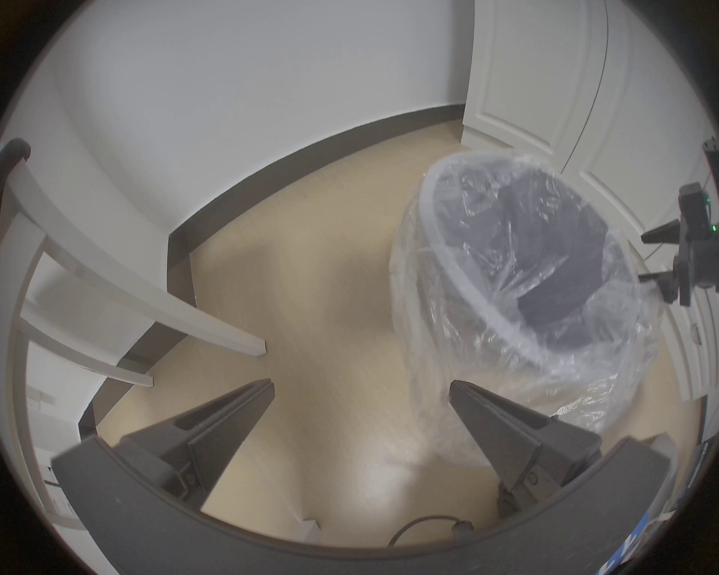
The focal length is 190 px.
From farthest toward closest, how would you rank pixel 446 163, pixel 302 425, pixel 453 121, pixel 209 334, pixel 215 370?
pixel 453 121, pixel 215 370, pixel 302 425, pixel 209 334, pixel 446 163

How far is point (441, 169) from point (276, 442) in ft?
1.473

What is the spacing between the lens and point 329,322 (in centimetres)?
34.8

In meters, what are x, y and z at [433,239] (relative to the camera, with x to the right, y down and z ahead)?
(0.049, -0.032, 0.120)

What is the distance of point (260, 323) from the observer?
0.362 m

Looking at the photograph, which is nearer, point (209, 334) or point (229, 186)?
point (209, 334)

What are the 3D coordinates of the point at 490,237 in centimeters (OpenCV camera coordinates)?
(18.1, -6.9, 23.1)

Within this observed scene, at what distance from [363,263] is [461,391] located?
0.337 meters

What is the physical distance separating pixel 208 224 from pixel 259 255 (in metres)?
0.243

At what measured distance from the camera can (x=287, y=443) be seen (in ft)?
0.840

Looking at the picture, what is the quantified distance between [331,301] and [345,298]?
0.026m

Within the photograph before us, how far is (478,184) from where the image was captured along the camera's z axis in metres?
0.194

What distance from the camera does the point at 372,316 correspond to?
0.344 metres

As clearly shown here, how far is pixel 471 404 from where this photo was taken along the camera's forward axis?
0.070 meters

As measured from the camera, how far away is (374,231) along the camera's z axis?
17.19 inches

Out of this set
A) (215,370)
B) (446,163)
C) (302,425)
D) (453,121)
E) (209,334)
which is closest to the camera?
(446,163)

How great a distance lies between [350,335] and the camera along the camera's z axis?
0.333 m

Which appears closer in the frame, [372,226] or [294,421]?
[294,421]

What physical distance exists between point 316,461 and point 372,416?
0.395 ft

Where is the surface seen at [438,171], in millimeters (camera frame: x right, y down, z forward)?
(76, -110, 157)

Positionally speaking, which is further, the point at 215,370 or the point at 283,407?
the point at 215,370

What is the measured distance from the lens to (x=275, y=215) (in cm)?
50.8

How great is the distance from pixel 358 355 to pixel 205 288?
0.432 m
